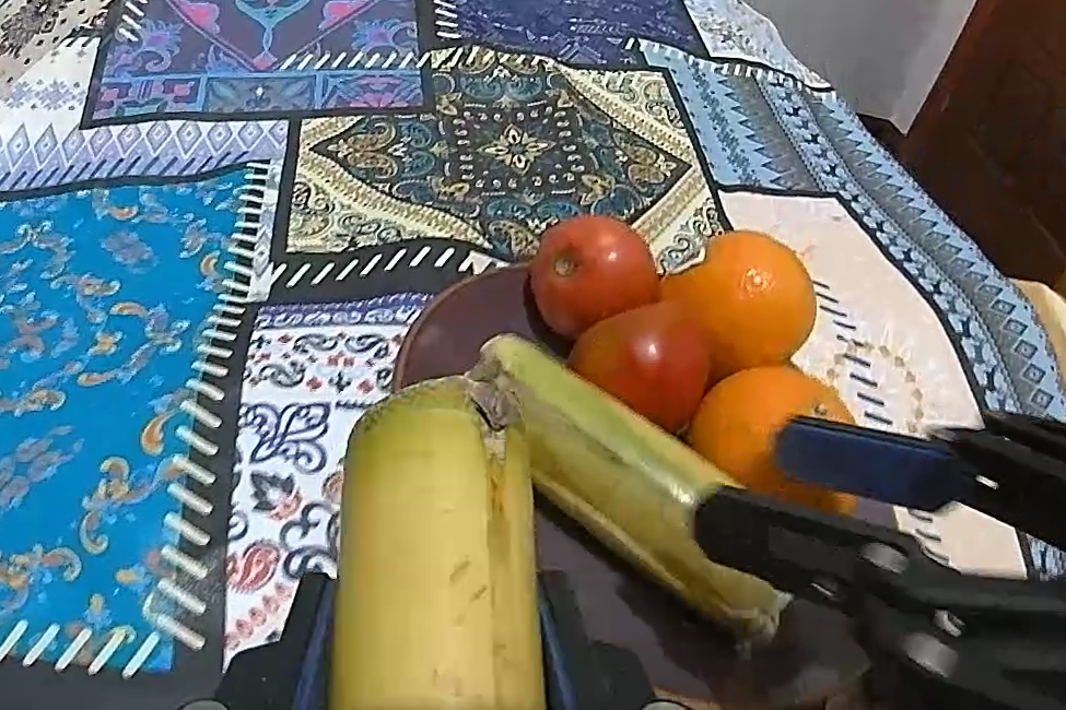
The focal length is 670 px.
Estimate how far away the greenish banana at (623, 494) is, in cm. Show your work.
Real size ≈ 3.4 cm
Edge pixels: (595, 536), (666, 434)
Size in the image = √((666 − 595)² + (536 − 434)²) = 124 px
Depth = focal length × real size ÷ size in the image = 670 × 3.4 ÷ 124 = 18.4 cm
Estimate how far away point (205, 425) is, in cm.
20.3
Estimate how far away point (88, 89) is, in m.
0.321
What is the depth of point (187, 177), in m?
0.318
